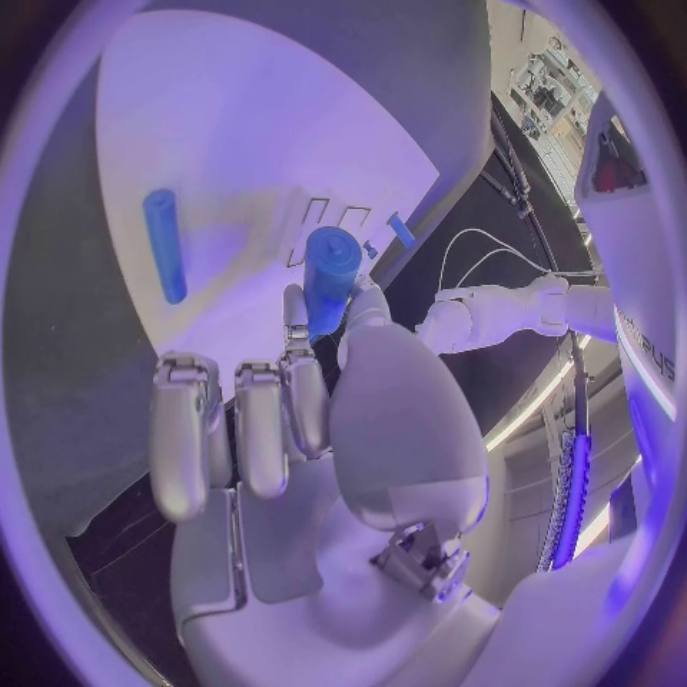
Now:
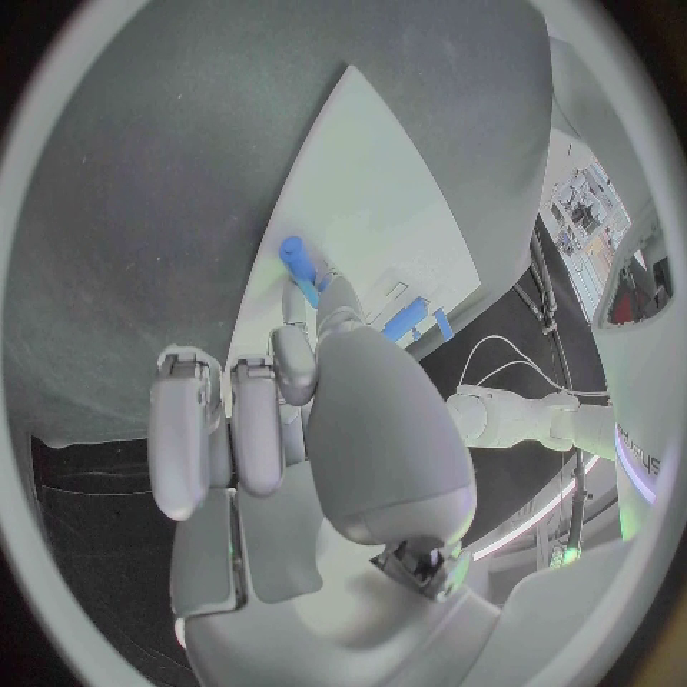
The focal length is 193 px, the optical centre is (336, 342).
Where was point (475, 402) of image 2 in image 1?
[457, 306]
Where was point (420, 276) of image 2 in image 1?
[350, 184]
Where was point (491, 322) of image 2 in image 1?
[462, 215]
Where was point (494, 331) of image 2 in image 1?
[467, 224]
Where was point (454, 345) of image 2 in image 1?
[424, 252]
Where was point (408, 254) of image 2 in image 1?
[318, 161]
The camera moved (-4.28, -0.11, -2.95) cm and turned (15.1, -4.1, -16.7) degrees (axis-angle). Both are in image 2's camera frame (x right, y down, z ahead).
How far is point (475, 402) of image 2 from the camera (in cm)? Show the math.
Match in image 1: (457, 306)
Lens distortion: too large to triangulate
Estimated depth ≈ 34.3 cm
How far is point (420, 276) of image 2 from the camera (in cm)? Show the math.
Match in image 1: (350, 184)
Lens distortion: too large to triangulate
Estimated depth ≈ 19.2 cm
